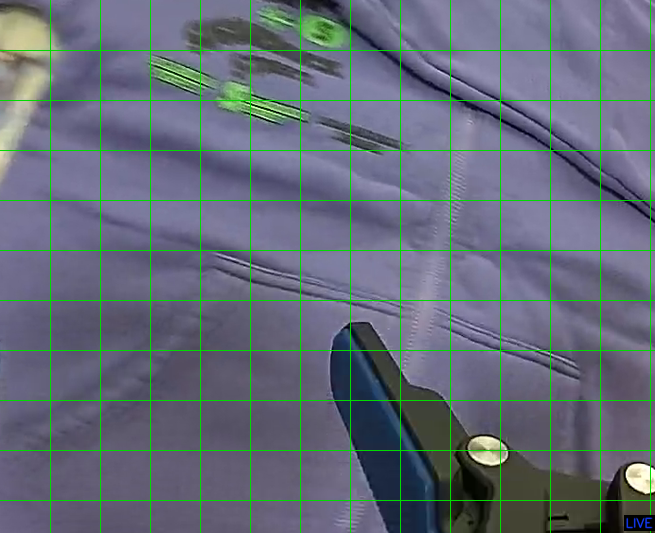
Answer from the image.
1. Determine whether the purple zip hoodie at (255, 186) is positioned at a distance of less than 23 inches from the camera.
Yep.
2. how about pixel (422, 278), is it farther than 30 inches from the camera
Nope.
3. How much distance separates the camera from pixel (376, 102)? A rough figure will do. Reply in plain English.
Approximately 13 inches.
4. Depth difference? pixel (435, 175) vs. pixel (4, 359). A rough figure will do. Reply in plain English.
Something like 3 inches.
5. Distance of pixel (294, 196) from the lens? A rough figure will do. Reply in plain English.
Close to 12 inches.
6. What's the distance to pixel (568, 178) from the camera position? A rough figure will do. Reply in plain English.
Around 14 inches.
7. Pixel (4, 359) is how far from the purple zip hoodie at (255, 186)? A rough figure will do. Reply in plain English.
Somewhere around 6 inches.
